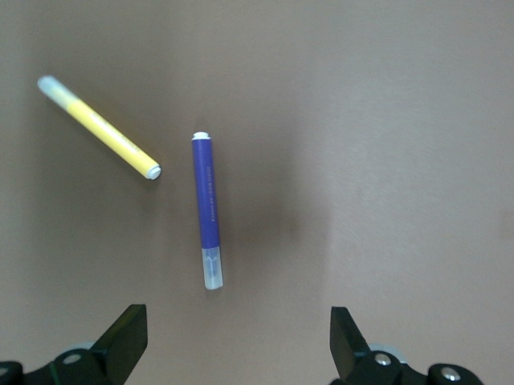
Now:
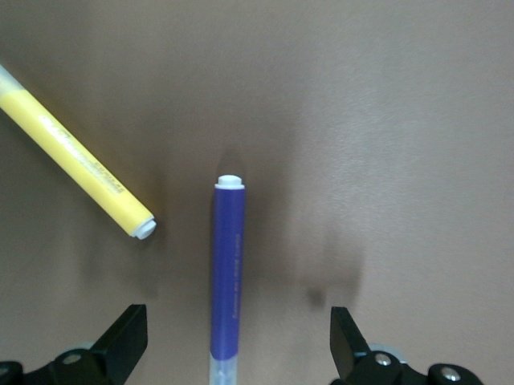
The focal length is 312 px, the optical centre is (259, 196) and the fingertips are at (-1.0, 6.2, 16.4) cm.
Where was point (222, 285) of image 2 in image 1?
[203, 200]
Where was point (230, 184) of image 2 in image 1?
[200, 136]
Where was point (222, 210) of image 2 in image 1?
[197, 152]
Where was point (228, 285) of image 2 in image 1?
[206, 199]
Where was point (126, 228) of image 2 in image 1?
[143, 173]
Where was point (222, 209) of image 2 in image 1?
[197, 152]
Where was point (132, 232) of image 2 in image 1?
[146, 175]
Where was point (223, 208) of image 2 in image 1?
[197, 151]
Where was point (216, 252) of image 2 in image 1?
[197, 180]
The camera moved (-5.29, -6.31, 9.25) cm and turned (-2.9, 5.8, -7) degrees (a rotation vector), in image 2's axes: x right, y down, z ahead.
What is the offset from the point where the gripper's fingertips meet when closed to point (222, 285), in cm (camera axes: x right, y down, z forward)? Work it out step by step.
In image 1: (203, 200)
Lens distortion: small
Without the rotation = (203, 200) rotated by (2.9, -5.8, 7) degrees = (171, 175)
Disparity in y = 175 - 285 = -110 px
Pixels from centre = 175 - 196 = -21 px
Depth = (focal length * move down - pixels from centre * move ahead) / disparity = (312 * (-6.31) - (-21) * 9.25) / (-110) = (-1968.72 - (-194.25)) / (-110) = -1774.47 / (-110) = 16.1 cm
Right of the camera = (x - centre x) * depth / focal length = (222 - 259) * 16.1 / 312 = -1.9 cm
Down from the camera = (y - centre y) * depth / focal length = (285 - 196) * 16.1 / 312 = 4.6 cm
From the fingertips = (right, down, depth) - fingertips = (-1.9, 4.6, 16.1) - (-1.0, 6.2, 16.4) = (-0.9, -1.6, -0.3) cm
Between the fingers? maybe
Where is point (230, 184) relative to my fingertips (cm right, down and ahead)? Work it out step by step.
In image 1: (200, 136)
Lens distortion: small
Without the rotation = (200, 136) rotated by (2.9, -5.8, 7) degrees = (175, 109)
Disparity in y = 109 - 184 = -75 px
Pixels from centre = 109 - 196 = -87 px
Depth = (focal length * move down - pixels from centre * move ahead) / disparity = (312 * (-6.31) - (-87) * 9.25) / (-75) = (-1968.72 - (-804.75)) / (-75) = -1163.97 / (-75) = 15.5 cm
Right of the camera = (x - centre x) * depth / focal length = (230 - 259) * 15.5 / 312 = -1.4 cm
Down from the camera = (y - centre y) * depth / focal length = (184 - 196) * 15.5 / 312 = -0.6 cm
From the fingertips = (right, down, depth) - fingertips = (-1.4, -0.6, 15.5) - (-1.0, 6.2, 16.4) = (-0.4, -6.8, -0.9) cm
Between the fingers? no
